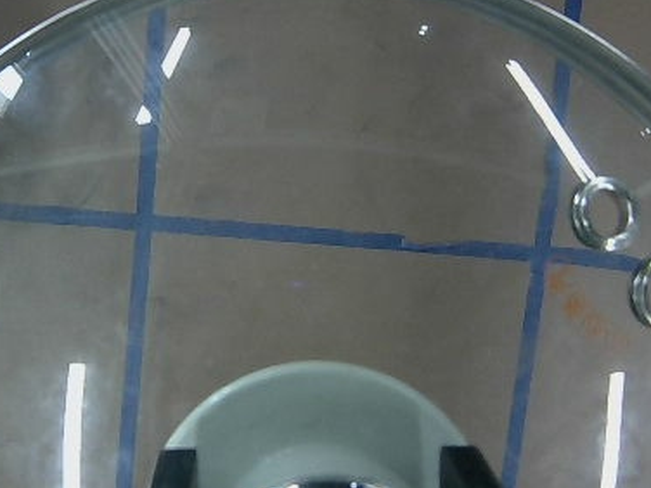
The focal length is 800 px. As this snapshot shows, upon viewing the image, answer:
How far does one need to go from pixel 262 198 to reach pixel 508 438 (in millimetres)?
205

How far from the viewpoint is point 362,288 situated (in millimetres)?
476

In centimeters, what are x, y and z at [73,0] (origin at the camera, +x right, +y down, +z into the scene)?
(-14.1, -13.6, 43.2)

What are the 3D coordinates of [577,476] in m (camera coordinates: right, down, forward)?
(0.129, 0.120, 0.433)

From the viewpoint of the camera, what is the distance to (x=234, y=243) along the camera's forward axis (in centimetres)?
45.9

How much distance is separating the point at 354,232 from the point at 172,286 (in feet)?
0.36

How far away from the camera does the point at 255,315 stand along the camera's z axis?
0.47 m

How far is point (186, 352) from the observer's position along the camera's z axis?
427 millimetres

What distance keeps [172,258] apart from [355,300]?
4.39 inches

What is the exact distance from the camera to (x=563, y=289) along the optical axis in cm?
46.7

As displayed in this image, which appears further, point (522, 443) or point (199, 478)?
point (522, 443)

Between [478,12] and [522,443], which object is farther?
[522,443]

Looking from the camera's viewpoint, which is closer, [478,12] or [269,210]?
[478,12]

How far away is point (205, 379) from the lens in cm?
42.5

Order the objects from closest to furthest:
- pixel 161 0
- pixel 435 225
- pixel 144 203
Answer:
1. pixel 161 0
2. pixel 144 203
3. pixel 435 225

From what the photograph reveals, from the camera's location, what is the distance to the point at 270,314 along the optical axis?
0.47 metres

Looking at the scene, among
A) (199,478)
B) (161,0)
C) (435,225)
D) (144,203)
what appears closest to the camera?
(199,478)

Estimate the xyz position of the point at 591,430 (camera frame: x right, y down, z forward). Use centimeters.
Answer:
(13.6, 9.5, 43.0)

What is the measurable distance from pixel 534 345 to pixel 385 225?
0.11m

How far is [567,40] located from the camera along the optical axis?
0.695 ft

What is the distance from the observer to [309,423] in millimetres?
160

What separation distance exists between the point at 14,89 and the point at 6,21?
10.18 inches

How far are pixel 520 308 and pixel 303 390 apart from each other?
1.094 feet
